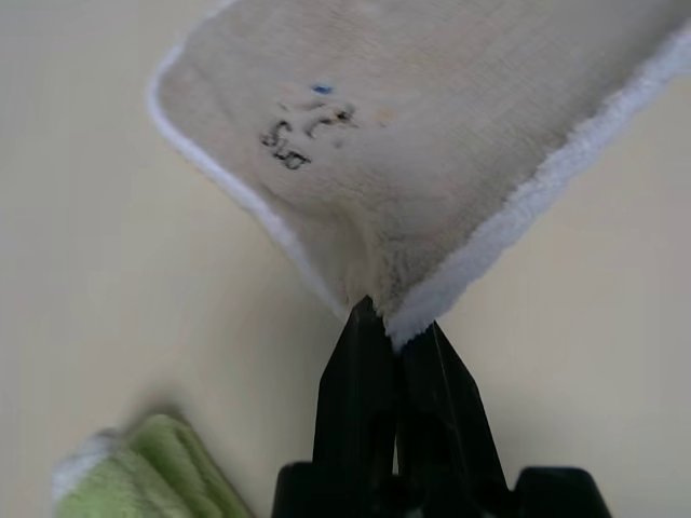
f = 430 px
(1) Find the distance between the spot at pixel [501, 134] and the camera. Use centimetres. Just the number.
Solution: 15.0
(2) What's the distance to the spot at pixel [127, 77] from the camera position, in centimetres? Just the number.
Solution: 26.1
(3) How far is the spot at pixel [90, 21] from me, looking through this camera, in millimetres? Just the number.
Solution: 280
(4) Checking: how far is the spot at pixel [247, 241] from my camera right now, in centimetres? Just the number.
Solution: 21.6
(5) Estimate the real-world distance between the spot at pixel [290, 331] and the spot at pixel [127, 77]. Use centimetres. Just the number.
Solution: 19.3
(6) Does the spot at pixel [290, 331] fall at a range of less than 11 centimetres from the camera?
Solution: no
